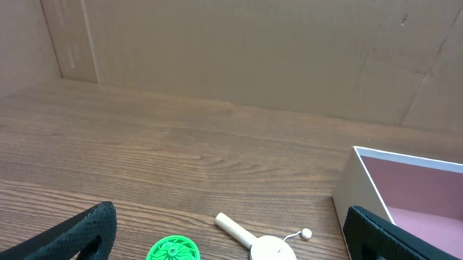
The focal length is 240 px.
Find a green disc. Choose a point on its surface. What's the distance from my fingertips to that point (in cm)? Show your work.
Where the fingertips would meet: pixel (229, 213), depth ≈ 9.5 cm
Green disc: pixel (176, 248), depth ≈ 23.3 cm
Forward = object depth − fingertip depth = 23.3 − 9.5 = 13.8 cm
Right of the fingertips ≈ -5.5 cm
Down from the fingertips ≈ 8.3 cm
Total distance = √(forward² + right² + down²) = √(13.8² + (-5.5)² + 8.3²) = 17.0 cm
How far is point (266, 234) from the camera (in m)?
0.285
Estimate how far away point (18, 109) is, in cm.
47.7
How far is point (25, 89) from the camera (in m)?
0.560
